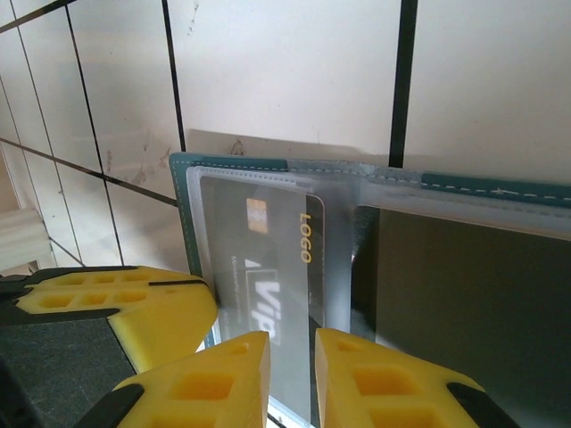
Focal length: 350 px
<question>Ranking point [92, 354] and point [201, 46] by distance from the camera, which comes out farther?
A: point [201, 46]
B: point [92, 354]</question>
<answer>A</answer>
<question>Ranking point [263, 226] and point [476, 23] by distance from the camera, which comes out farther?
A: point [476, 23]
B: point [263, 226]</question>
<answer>B</answer>
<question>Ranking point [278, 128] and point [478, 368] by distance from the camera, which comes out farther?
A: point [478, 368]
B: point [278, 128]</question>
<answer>B</answer>
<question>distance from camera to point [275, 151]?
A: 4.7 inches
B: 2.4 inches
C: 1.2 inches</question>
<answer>A</answer>
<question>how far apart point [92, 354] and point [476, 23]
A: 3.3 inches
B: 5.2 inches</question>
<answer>B</answer>
